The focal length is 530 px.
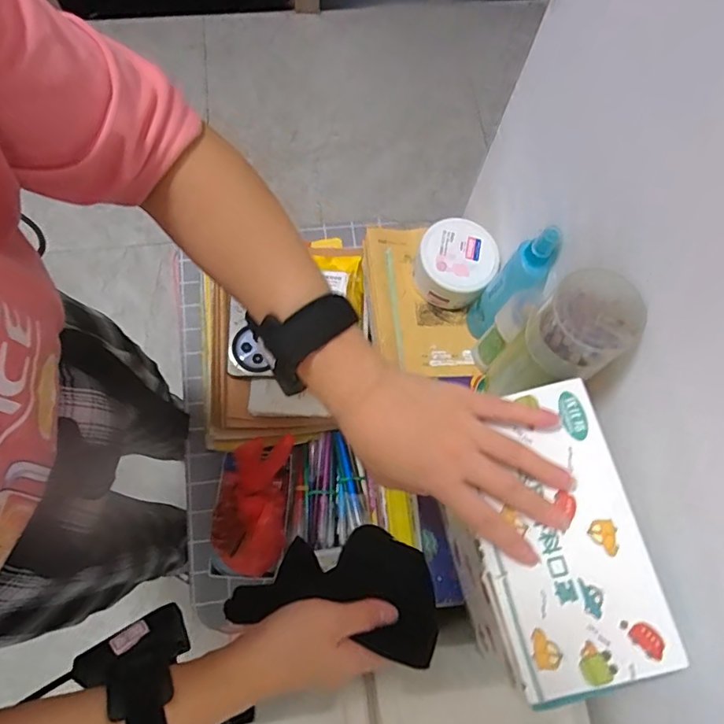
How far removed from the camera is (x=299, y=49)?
1607mm

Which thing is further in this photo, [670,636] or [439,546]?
[439,546]

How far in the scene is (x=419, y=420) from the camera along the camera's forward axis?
0.331m

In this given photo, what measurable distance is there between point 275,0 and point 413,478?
80.86 inches

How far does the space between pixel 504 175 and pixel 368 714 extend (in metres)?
0.579

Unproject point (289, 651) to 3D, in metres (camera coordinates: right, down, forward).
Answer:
(-0.047, 0.188, 0.345)

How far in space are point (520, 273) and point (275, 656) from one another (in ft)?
1.264

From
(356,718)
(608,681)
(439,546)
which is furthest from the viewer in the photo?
(439,546)

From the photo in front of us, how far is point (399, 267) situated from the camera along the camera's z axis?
2.248 ft

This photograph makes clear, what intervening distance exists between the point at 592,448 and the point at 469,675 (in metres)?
0.235

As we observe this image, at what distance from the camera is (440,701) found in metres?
0.436

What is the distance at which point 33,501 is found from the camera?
1.076 ft

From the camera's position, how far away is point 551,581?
1.114ft

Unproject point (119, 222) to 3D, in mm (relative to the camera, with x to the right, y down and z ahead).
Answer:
(-683, -393, 1493)

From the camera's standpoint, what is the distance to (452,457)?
0.329 m

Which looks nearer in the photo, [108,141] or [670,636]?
[108,141]

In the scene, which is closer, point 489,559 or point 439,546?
point 489,559

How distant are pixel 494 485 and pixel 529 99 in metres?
0.433

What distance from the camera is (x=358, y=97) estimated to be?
5.069 feet

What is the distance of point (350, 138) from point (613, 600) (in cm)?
148.8

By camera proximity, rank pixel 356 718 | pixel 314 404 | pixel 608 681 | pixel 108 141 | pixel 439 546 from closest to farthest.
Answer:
1. pixel 108 141
2. pixel 608 681
3. pixel 356 718
4. pixel 439 546
5. pixel 314 404

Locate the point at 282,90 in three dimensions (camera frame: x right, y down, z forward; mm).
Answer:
(-240, -818, 1597)

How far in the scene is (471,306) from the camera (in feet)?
2.105
